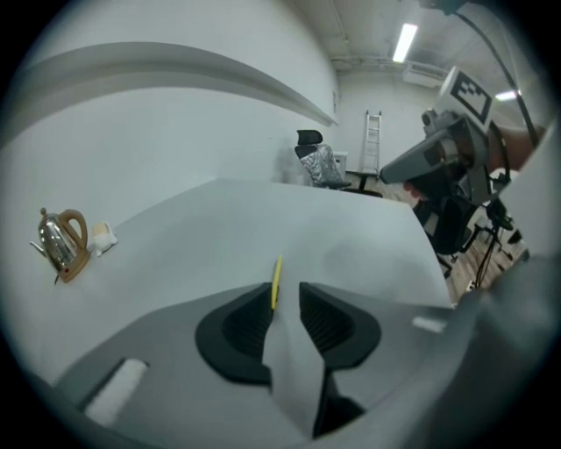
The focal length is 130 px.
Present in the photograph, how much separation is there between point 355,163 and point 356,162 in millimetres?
38

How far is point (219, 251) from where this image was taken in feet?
0.75

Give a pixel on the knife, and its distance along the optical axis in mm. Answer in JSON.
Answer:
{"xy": [276, 280], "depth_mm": 165}

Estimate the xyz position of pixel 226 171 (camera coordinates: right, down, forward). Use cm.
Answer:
(-35.6, -32.4, 80.3)

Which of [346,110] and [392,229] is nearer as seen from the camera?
[392,229]

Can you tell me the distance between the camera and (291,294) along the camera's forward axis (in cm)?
15.6

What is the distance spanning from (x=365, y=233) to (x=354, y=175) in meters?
4.15

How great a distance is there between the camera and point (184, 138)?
51.2cm

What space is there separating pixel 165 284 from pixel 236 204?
0.28 m

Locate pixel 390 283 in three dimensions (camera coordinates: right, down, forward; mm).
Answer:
(156, 90, 146)

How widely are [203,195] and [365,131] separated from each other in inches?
171.48

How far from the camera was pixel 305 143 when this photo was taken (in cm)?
123.3

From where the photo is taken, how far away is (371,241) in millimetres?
222

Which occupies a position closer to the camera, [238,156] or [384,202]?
[384,202]

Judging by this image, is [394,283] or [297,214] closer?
[394,283]

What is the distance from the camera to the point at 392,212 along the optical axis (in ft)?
0.98

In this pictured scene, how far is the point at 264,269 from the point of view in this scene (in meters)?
0.19

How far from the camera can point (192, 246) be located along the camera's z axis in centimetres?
24.0
